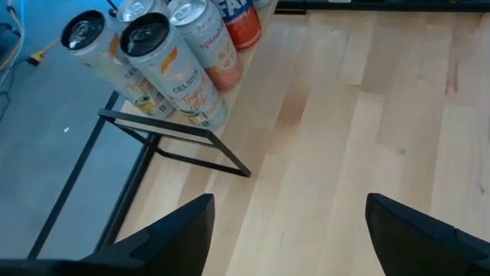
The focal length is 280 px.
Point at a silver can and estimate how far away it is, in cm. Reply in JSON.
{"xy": [154, 46], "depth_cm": 25.8}
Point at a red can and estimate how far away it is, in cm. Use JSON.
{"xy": [237, 26], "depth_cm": 38.0}
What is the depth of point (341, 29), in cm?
58.2
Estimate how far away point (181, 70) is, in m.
0.286
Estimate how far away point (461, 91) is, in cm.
47.1
